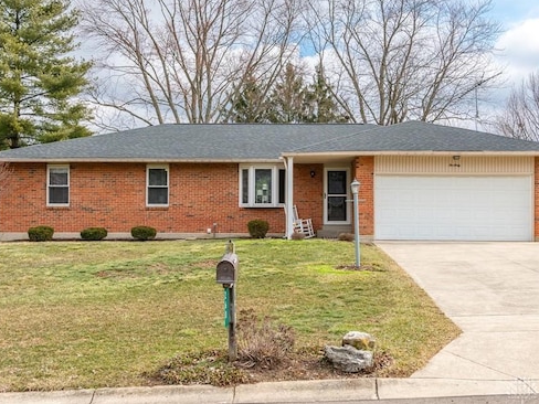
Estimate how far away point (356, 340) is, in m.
5.33
